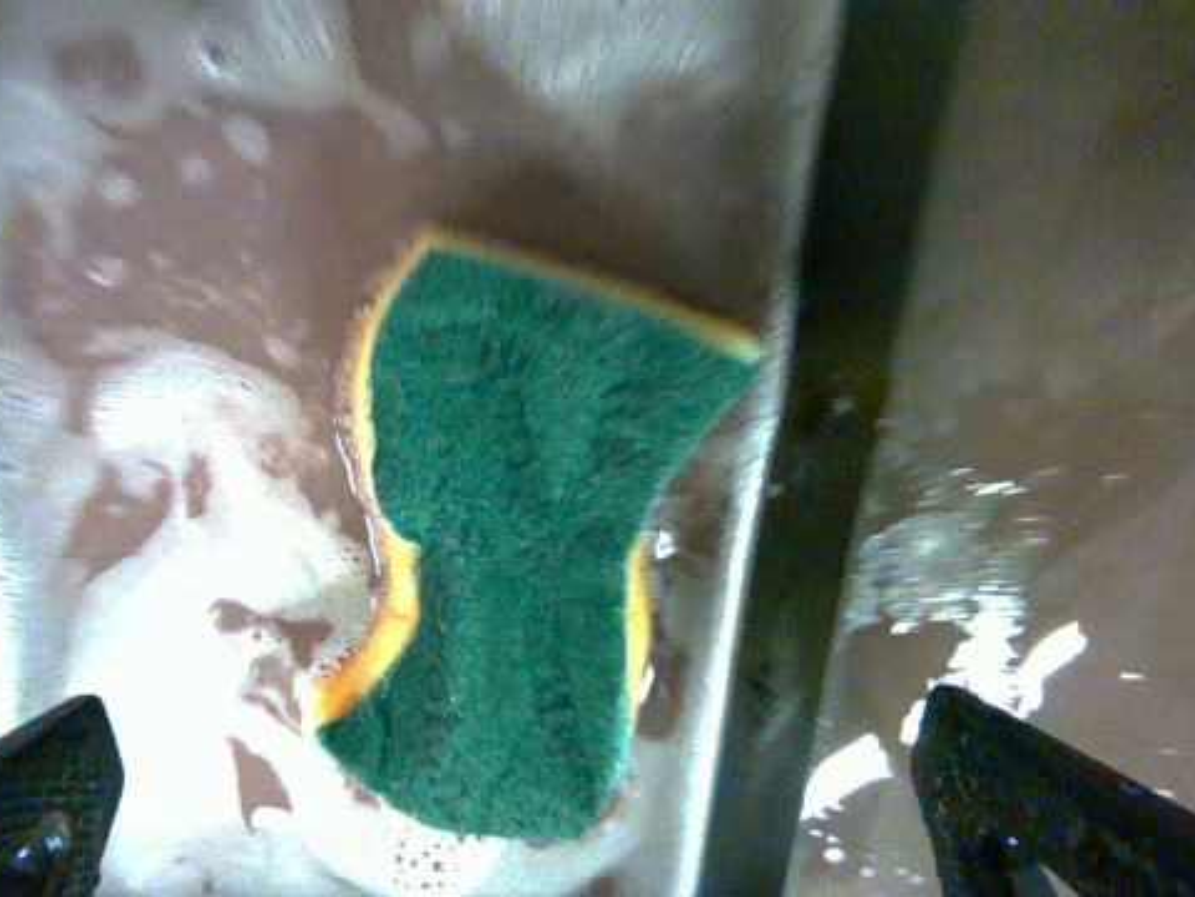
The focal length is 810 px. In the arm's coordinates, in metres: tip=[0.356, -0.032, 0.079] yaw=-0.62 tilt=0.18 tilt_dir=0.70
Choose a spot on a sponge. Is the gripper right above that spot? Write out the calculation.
Sponge: pixel (521, 574)
Where the gripper would land: (505, 543)
Error right in the image: about 0.003 m
Error up in the image: about -0.006 m
Image right, in the arm's axes = (cos(yaw), sin(yaw)) = (cos(-0.62), sin(-0.62)) = (0.814, -0.581)
Image up, in the arm's axes = (-sin(yaw), cos(yaw)) = (0.581, 0.814)
Move = error right * image right + error up * image up = 0.003 * (0.814, -0.581) + (-0.006) * (0.581, 0.814) = (-0.001, -0.007) m
Target = tip + move = (0.356, -0.032) + (-0.001, -0.007) = (0.355, -0.039) m
Length of the move = sqrt((-0.001)^2 + (-0.007)^2) = 0.007 m
Lined up (within 0.02 m)? 0.007 < 0.02, so yes
